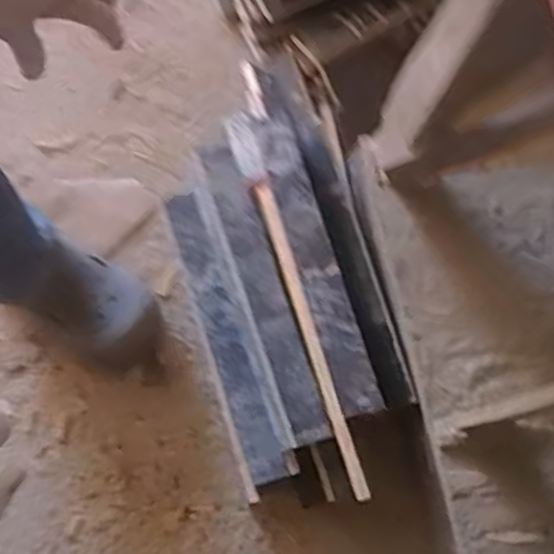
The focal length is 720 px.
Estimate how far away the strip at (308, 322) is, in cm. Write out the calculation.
Edge pixels: (258, 181), (365, 501)
True span ≈ 38.2 cm
Span in pixels = √((365 − 258)² + (501 − 181)²) = 337 px
Distance = focal length × true span ÷ span in pixels = 720 × 38.2 ÷ 337 = 81.6 cm
